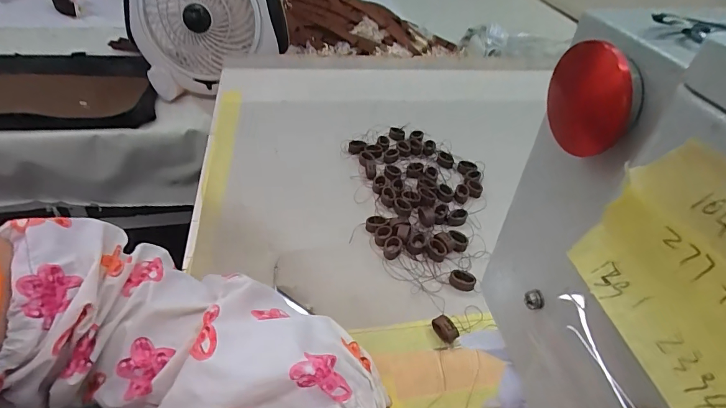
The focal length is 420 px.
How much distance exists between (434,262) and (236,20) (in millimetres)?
533

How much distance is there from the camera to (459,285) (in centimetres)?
34.6

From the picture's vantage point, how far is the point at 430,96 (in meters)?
0.634

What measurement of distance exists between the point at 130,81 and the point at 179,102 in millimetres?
100

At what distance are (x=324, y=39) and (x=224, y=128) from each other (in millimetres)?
426

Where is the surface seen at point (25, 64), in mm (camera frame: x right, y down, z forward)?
(-625, -258, 771)

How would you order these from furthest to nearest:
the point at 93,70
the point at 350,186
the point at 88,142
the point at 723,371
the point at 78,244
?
the point at 93,70
the point at 88,142
the point at 350,186
the point at 78,244
the point at 723,371

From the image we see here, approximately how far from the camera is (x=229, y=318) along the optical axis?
0.753ft

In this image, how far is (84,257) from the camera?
230mm

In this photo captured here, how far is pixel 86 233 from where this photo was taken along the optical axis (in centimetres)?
24.6

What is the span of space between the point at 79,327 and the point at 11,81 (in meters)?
0.732

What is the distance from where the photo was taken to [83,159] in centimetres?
65.3

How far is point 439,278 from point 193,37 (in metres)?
0.558

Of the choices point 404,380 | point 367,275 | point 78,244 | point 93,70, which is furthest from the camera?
point 93,70

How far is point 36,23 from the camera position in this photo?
979 millimetres

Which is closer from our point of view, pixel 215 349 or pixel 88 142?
pixel 215 349

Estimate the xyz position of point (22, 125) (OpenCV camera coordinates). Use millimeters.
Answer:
(-518, -120, 634)

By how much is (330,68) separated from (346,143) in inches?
9.56

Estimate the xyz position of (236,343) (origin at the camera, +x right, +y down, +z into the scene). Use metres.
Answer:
(-0.066, 0.072, 0.216)

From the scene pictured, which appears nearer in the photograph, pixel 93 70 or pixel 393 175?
pixel 393 175

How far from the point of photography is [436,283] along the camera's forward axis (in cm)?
34.8

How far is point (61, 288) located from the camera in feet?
0.721

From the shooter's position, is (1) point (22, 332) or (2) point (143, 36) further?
(2) point (143, 36)
